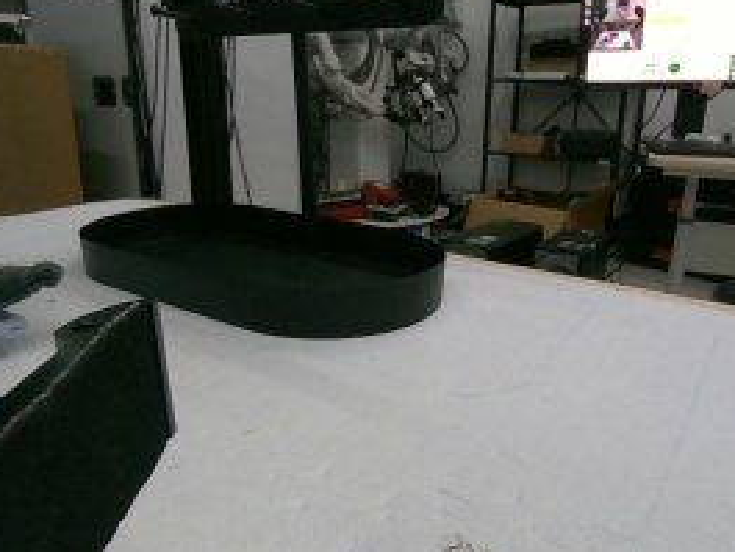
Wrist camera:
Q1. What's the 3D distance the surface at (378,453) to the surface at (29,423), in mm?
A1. 182 millimeters

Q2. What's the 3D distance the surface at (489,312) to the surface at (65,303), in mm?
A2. 271 millimeters

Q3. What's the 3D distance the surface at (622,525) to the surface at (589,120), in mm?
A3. 3185 millimeters

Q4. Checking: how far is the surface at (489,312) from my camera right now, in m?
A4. 0.38 meters

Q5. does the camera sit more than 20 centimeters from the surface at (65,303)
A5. Yep

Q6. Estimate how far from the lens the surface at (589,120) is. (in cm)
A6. 306 centimeters

